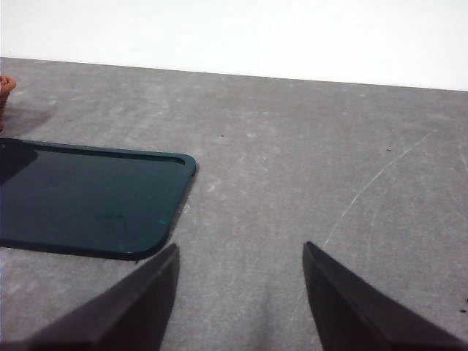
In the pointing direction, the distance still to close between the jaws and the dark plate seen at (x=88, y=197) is 194 mm.
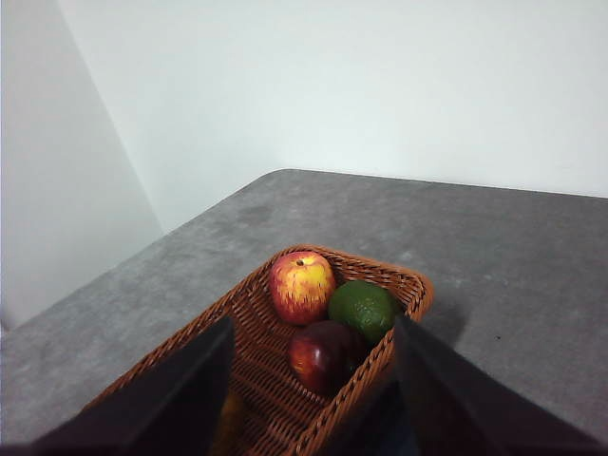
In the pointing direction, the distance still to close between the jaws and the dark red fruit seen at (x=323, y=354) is 177 mm.
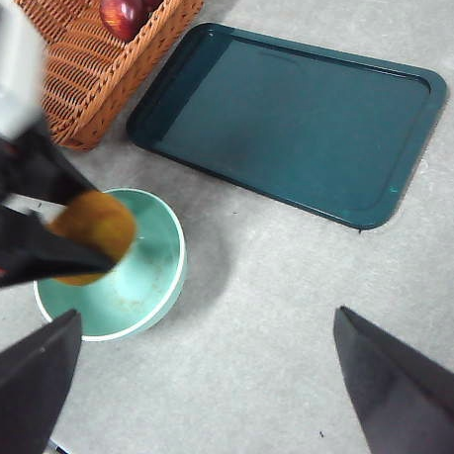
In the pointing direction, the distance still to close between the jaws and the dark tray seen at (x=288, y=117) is 315 mm.
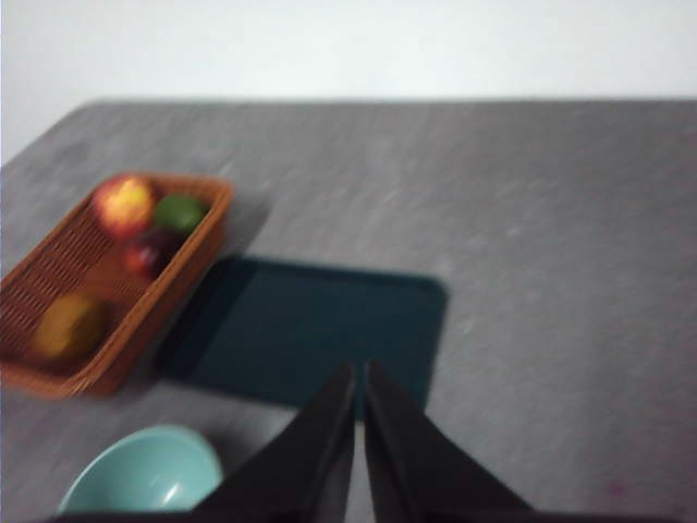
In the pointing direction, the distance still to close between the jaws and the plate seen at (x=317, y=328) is 320 mm.
